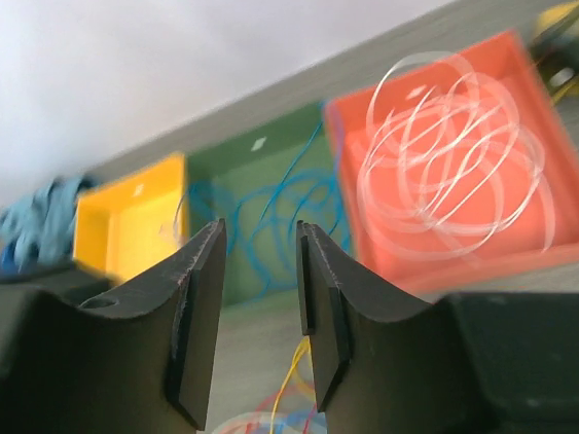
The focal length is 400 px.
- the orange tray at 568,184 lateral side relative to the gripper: right
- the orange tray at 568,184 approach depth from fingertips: 134 mm
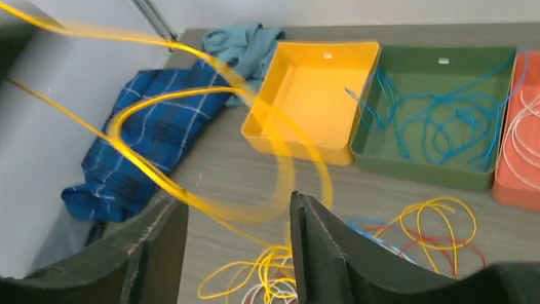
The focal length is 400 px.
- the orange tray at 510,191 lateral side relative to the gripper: right
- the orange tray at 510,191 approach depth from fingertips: 187 mm
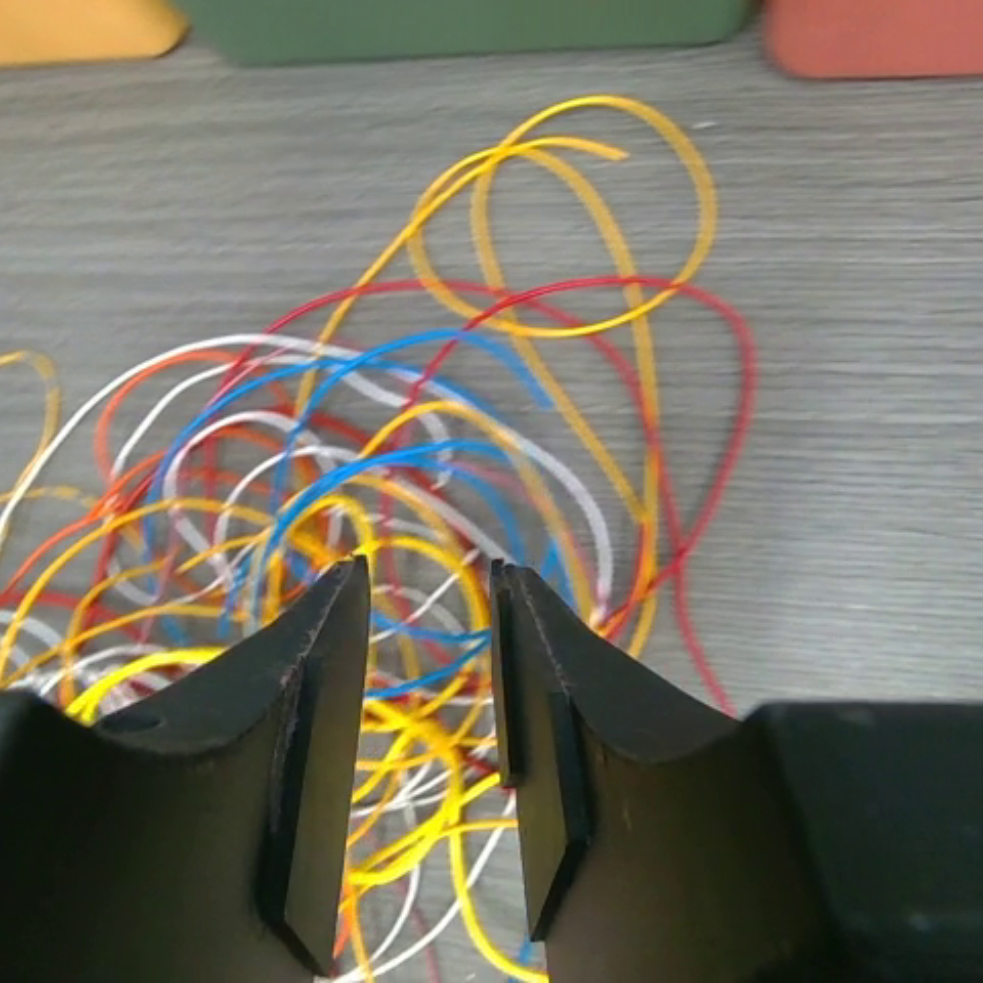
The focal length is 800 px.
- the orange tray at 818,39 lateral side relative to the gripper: right
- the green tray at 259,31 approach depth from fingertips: 188 mm
